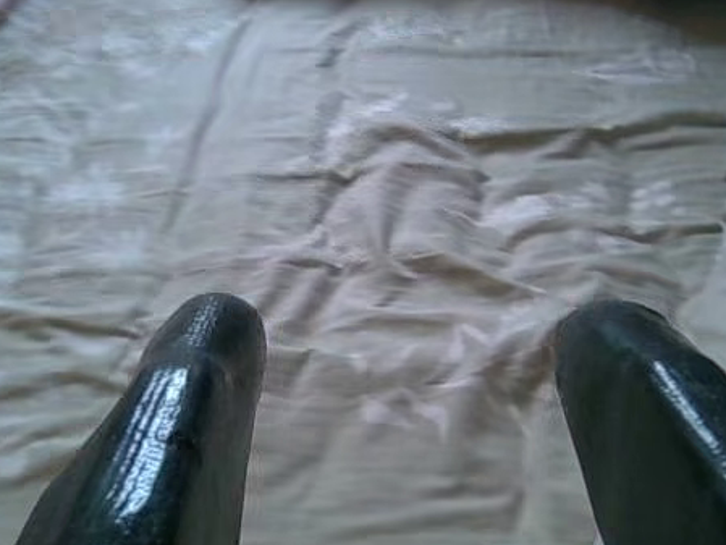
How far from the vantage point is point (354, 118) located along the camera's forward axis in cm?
72.6

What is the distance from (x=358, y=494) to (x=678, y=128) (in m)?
0.53

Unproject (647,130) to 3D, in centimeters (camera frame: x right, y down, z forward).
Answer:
(30.4, -15.1, 68.7)

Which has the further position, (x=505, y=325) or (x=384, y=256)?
(x=384, y=256)

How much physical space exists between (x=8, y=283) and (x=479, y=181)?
0.44 meters

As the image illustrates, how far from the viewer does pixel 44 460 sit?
1.394ft

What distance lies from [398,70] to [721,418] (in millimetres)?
783

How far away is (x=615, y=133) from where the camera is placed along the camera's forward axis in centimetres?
68.6

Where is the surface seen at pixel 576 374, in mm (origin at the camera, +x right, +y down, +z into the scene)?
(32, 15, 95)

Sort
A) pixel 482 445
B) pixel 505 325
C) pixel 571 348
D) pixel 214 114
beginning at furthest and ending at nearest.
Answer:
pixel 214 114 > pixel 505 325 > pixel 482 445 > pixel 571 348

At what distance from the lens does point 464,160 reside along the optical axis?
0.66 m

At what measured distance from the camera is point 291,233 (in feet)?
1.94

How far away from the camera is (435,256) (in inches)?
21.88

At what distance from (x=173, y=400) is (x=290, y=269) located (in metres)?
0.49

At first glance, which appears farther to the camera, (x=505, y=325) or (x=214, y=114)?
(x=214, y=114)

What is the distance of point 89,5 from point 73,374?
0.72m

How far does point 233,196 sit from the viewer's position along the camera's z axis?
2.082ft

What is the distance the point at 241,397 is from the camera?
86mm

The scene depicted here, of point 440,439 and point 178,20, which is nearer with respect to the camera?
point 440,439

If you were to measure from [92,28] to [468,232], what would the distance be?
2.177 ft

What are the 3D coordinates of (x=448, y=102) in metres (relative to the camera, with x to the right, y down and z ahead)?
(0.099, -0.194, 0.744)

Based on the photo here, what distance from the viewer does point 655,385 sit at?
0.07 metres

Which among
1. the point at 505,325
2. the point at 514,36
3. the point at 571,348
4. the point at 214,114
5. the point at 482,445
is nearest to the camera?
the point at 571,348
